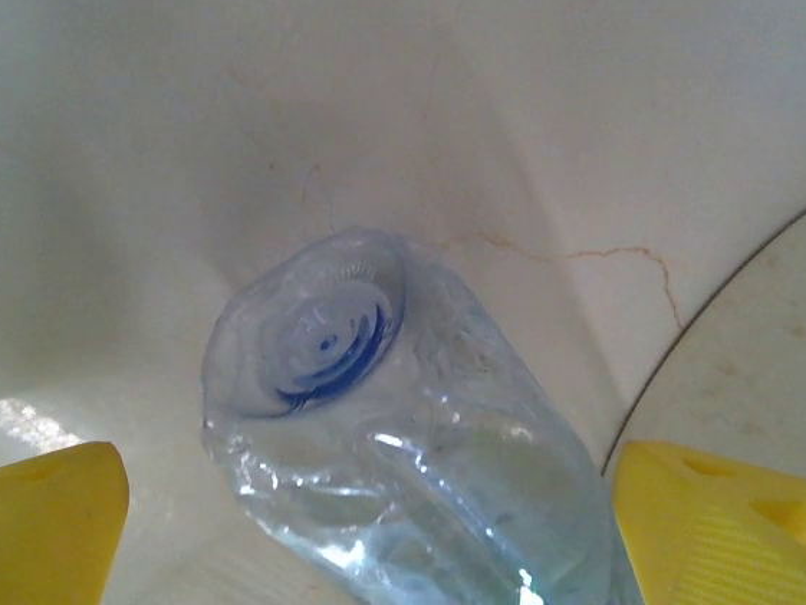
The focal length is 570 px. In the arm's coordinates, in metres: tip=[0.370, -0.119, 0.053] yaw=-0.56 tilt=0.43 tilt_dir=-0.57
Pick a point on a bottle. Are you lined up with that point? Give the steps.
Bottle: at (381, 428)
Going straight down, the gripper lands at: (328, 405)
Gap right in the picture ~ 0.009 m
Gap up in the picture ~ -0.007 m
Picture right, in the arm's axes = (cos(yaw), sin(yaw)) = (cos(-0.56), sin(-0.56)) = (0.847, -0.531)
Picture up, in the arm's axes = (-sin(yaw), cos(yaw)) = (0.531, 0.847)
Move = gap right * picture right + gap up * picture up = 0.009 * (0.847, -0.531) + (-0.007) * (0.531, 0.847) = (0.004, -0.011) m
Goal = tip + move = (0.370, -0.119) + (0.004, -0.011) = (0.374, -0.130) m
Length of the move = sqrt(0.004**2 + (-0.011)**2) = 0.012 m
Lined up (within 0.02 m)? 0.012 < 0.02, so yes
